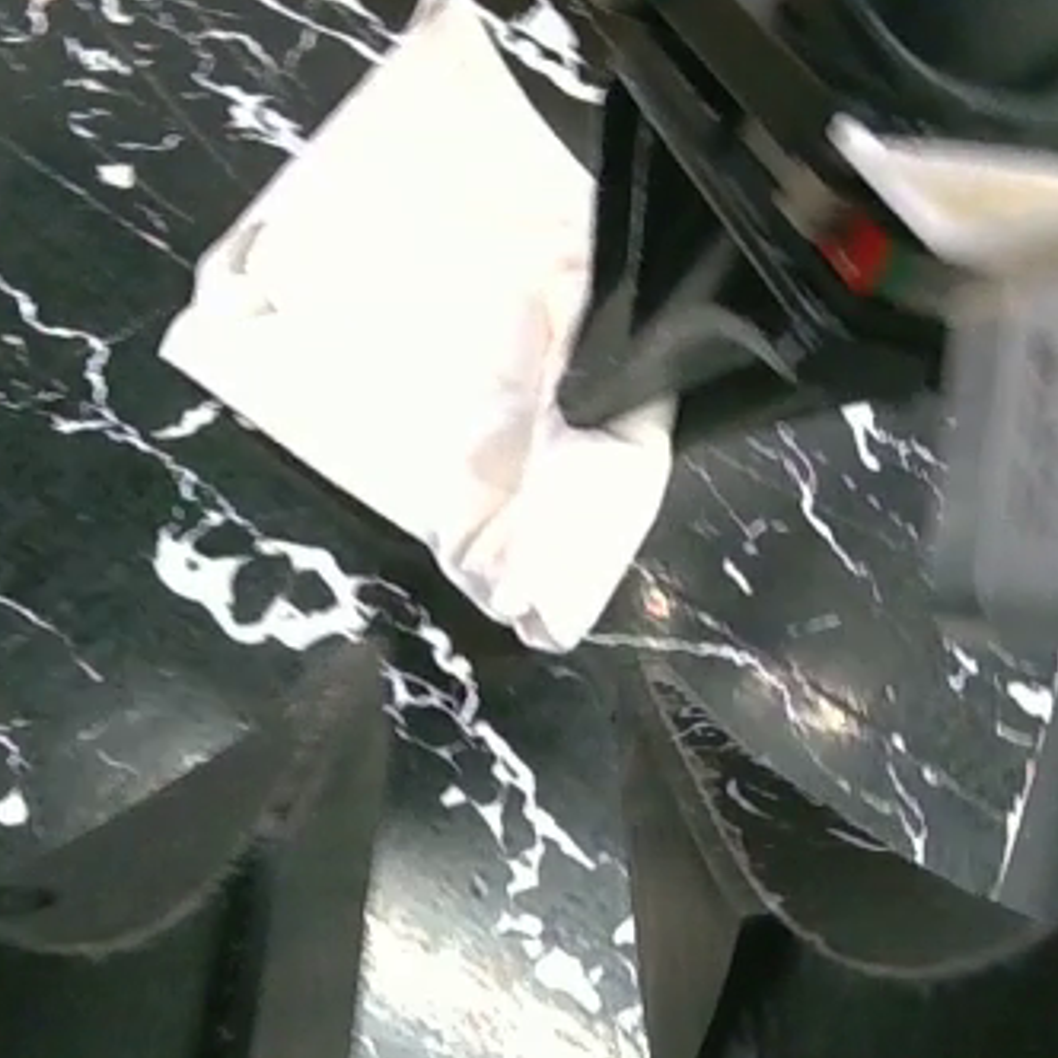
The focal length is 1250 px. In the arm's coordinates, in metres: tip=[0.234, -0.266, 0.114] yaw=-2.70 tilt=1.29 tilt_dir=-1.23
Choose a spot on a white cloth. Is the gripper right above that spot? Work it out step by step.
White cloth: at (384, 313)
Where the gripper would land: (328, 830)
Error right in the picture ≈ 0.003 m
Error up in the picture ≈ 0.112 m
Picture right, in the arm's axes = (cos(yaw), sin(yaw)) = (cos(-2.70), sin(-2.70)) = (-0.904, -0.427)
Picture up, in the arm's axes = (-sin(yaw), cos(yaw)) = (0.427, -0.904)
Move = error right · picture right + error up · picture up = 0.003 · (-0.904, -0.427) + 0.112 · (0.427, -0.904) = (0.045, -0.103) m
Goal = tip + move = (0.234, -0.266) + (0.045, -0.103) = (0.279, -0.369) m
Distance to move = √(0.045² + (-0.103)²) = 0.112 m
Lined up (within 0.02 m)? 0.112 ≥ 0.02, so no
